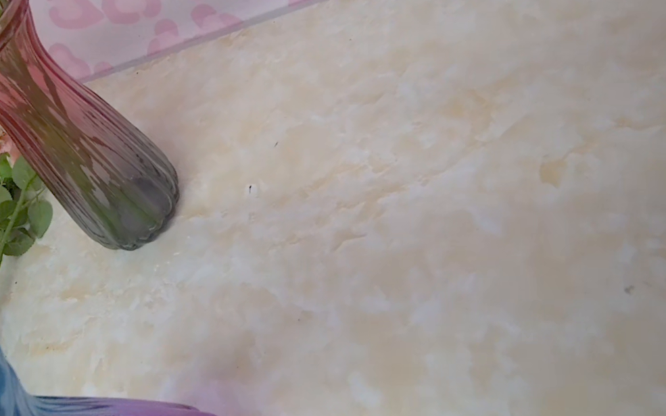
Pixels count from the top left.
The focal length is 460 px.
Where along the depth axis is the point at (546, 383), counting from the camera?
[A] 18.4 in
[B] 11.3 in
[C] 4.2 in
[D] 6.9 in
B
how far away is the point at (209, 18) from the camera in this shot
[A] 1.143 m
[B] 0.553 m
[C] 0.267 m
B
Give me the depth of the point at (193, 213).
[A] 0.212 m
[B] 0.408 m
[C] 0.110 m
B
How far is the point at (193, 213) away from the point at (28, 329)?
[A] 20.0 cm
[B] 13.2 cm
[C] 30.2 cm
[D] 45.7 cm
A
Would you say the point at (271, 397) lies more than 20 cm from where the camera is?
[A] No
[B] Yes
B
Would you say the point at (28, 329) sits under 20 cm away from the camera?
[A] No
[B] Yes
A
